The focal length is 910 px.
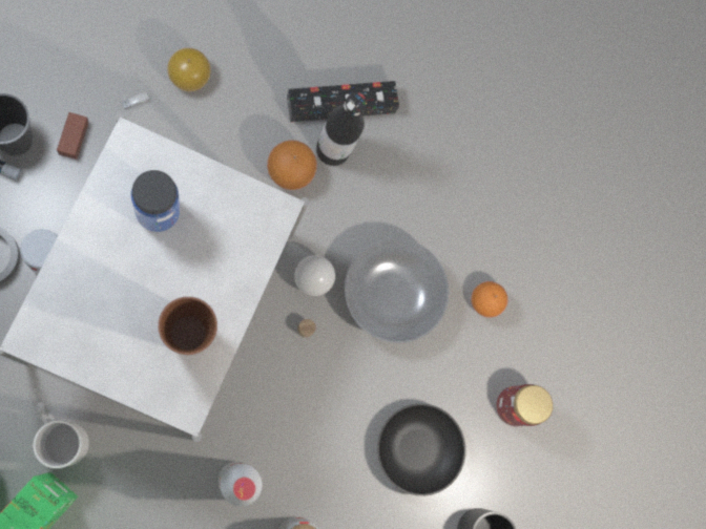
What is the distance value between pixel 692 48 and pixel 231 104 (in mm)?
875

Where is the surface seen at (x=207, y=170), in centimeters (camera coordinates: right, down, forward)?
(-20.8, -13.5, 130.0)

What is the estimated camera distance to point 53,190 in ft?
4.878

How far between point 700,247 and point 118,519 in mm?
1109

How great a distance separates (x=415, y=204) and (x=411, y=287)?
0.483 feet

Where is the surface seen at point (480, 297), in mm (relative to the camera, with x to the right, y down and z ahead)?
(212, 55, 1526)

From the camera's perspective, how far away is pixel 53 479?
4.471 feet

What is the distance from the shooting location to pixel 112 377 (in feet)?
4.021

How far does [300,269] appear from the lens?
4.848 feet

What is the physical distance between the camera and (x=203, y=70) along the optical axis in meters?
1.508

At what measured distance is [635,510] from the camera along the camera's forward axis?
1554 mm

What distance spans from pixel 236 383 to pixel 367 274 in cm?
28.4

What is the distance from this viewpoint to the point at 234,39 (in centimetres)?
158.8

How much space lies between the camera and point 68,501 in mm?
1300

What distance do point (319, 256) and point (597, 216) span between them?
51.6cm

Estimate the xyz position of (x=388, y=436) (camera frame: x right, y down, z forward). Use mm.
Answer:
(57, 281, 1493)

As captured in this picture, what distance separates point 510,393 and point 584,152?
47.3cm

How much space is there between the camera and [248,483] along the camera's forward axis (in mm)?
1231
